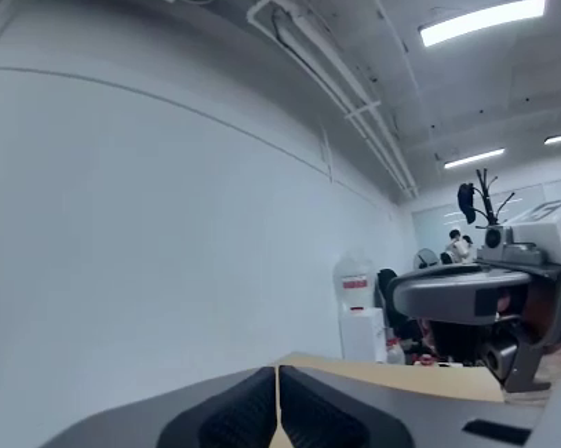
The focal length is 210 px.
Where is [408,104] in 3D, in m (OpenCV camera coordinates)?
(2.122, -2.075, 3.052)

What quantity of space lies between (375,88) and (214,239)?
3343 mm

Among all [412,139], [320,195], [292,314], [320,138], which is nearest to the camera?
[292,314]

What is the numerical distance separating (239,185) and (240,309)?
0.666 metres

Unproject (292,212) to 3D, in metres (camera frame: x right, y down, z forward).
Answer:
(0.087, -0.078, 1.462)

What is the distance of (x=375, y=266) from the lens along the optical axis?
2.502 meters

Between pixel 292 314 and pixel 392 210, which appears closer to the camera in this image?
pixel 292 314

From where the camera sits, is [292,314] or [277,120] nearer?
[292,314]

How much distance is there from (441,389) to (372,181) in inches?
136.24

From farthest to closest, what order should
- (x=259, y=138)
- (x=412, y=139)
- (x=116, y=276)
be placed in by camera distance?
(x=412, y=139) > (x=259, y=138) > (x=116, y=276)

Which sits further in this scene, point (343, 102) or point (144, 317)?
point (343, 102)

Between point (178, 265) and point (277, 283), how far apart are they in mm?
587

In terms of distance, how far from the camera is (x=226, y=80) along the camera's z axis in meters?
1.327

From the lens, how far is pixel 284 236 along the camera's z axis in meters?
1.322

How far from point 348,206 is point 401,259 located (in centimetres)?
245.4

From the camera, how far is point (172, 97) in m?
0.965

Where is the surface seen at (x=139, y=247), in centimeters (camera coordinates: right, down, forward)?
(-52.3, 7.2, 67.9)

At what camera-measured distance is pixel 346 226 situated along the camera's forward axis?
209.9cm

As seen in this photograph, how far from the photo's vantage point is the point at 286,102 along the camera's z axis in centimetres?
187.1

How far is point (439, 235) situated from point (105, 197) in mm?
5438

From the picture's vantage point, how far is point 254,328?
0.950 meters

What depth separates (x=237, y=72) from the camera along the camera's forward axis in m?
1.454

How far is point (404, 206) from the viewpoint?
15.354 ft
